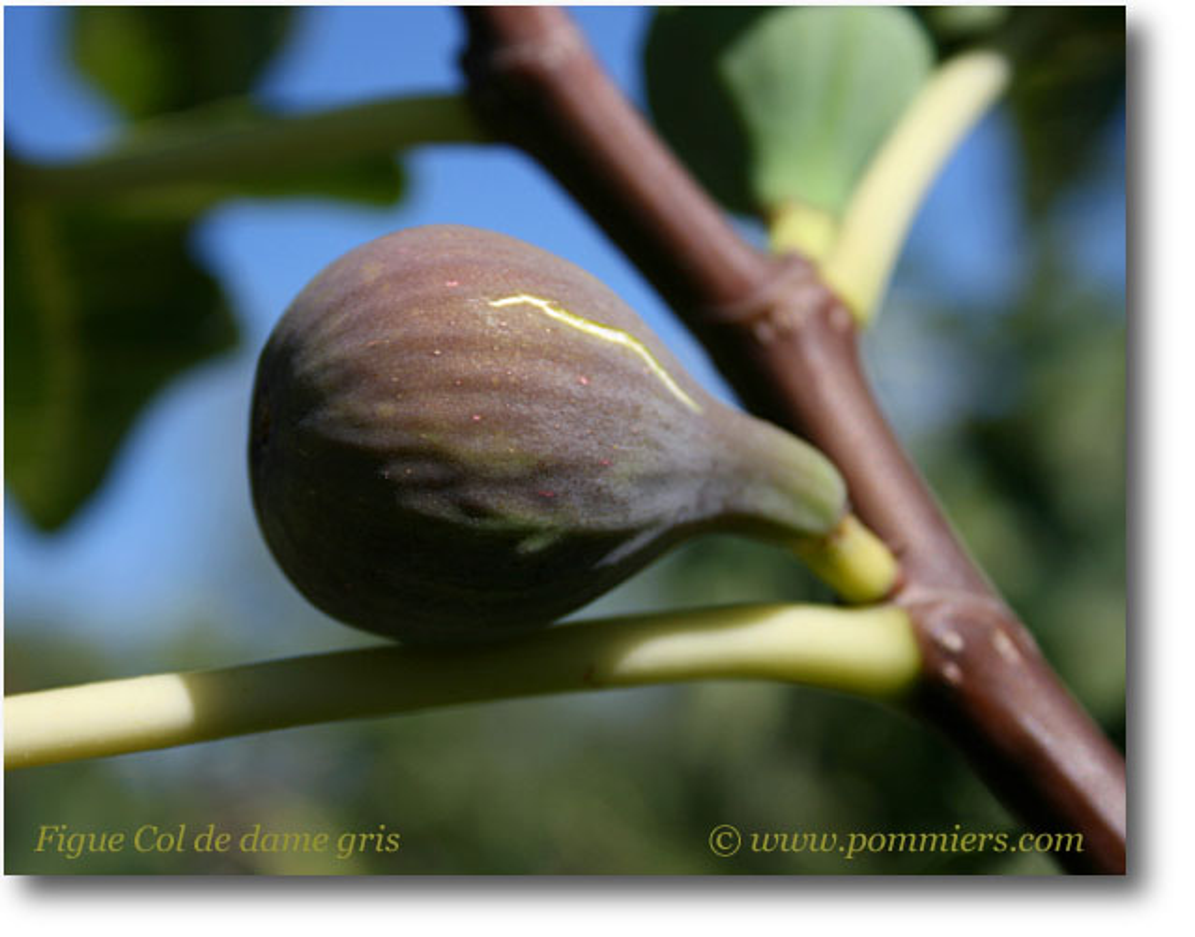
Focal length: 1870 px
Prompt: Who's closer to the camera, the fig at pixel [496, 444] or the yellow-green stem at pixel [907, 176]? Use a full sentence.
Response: Between the fig at pixel [496, 444] and the yellow-green stem at pixel [907, 176], the lens is nearest to the fig.

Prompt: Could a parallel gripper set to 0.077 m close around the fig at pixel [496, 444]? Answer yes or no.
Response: yes

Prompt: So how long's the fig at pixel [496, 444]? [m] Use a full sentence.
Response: The real-world length of the fig at pixel [496, 444] comes to approximately 0.055 m.

